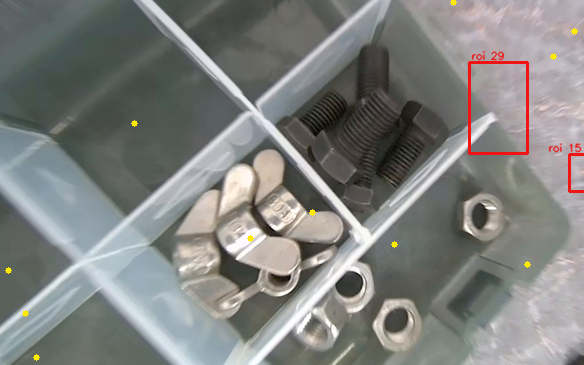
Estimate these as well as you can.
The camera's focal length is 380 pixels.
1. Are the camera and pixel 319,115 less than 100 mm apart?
Nope
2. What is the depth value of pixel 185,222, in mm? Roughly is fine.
191 mm
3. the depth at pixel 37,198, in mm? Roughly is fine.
156 mm
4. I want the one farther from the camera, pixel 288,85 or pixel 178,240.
Pixel 178,240
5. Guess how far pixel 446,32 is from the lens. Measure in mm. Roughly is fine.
206 mm
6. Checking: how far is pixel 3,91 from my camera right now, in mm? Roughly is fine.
172 mm
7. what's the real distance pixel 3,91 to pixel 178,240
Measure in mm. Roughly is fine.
75 mm
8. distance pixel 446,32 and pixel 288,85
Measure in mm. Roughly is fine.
112 mm
